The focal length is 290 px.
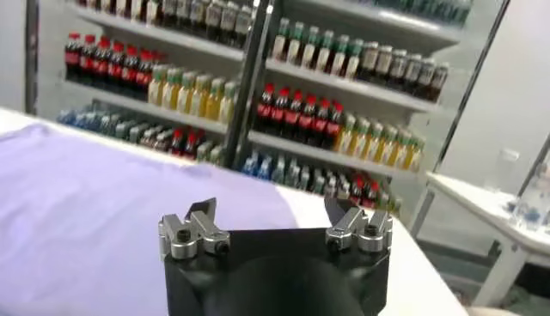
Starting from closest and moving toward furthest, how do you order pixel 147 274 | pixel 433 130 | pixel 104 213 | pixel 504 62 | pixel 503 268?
pixel 147 274 → pixel 104 213 → pixel 503 268 → pixel 433 130 → pixel 504 62

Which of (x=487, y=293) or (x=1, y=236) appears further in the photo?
(x=487, y=293)

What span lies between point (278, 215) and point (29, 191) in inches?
10.97

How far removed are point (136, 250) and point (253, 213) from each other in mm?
140

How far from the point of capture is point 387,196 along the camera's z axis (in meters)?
1.073

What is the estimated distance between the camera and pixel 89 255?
250mm

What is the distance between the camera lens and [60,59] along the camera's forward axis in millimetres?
1384

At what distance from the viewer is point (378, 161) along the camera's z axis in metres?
1.056

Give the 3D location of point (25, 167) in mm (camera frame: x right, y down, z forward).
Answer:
(-304, 8, 339)

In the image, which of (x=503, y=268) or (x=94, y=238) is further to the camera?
(x=503, y=268)

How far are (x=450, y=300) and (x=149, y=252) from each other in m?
0.308

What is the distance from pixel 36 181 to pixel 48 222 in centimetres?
8.2

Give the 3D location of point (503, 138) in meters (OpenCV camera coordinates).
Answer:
(1.555, -0.157, 1.950)

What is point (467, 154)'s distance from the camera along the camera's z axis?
2025 millimetres

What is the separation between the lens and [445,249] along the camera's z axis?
180.1cm

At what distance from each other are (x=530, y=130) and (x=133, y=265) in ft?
8.180

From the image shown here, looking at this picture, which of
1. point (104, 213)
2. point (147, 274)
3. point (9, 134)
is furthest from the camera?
point (9, 134)

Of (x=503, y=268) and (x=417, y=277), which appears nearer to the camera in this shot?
(x=417, y=277)

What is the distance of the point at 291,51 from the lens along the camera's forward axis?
0.955 m

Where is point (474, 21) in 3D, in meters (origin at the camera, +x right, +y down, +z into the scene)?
(0.874, -0.623, 1.254)

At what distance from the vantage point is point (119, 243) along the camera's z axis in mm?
271

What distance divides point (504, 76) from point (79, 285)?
2318mm

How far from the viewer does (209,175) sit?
0.416 m
